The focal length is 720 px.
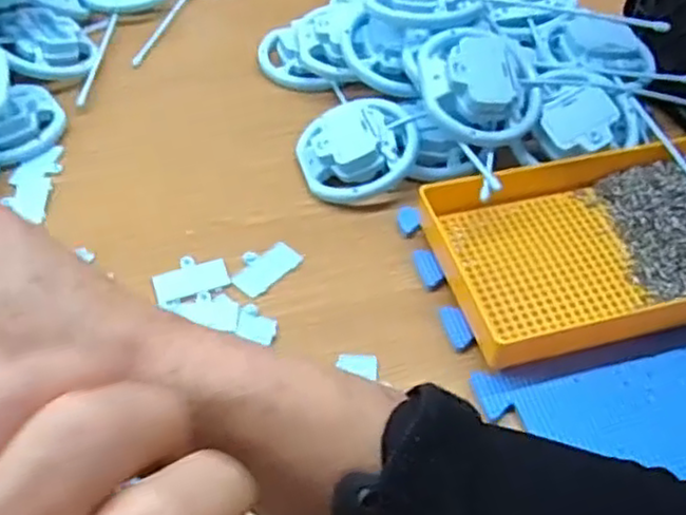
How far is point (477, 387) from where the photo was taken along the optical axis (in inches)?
18.18

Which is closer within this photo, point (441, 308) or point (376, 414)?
point (376, 414)

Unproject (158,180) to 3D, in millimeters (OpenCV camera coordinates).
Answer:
(-158, -66, 619)

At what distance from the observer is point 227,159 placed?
2.103 ft

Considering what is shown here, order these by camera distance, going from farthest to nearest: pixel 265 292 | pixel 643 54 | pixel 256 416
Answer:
pixel 643 54, pixel 265 292, pixel 256 416

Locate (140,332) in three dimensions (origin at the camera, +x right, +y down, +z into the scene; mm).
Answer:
(-54, 20, 194)

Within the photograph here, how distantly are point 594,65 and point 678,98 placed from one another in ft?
0.258

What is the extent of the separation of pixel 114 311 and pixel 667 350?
403 mm

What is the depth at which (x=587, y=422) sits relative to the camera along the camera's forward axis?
0.451 meters

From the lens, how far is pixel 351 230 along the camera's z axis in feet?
1.869

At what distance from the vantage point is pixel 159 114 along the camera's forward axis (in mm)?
680

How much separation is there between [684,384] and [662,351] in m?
0.027

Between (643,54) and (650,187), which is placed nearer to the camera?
(650,187)

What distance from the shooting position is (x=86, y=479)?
130 millimetres

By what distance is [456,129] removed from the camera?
22.04 inches

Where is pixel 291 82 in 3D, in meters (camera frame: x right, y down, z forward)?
(-0.050, -0.172, 0.708)

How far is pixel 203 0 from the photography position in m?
0.809

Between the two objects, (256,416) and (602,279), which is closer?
(256,416)

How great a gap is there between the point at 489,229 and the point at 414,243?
0.057m

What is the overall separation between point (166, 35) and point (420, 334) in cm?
45.9

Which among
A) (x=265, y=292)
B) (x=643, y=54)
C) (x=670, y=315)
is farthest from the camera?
(x=643, y=54)

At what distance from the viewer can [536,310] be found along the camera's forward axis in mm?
501

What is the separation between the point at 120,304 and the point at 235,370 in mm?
37
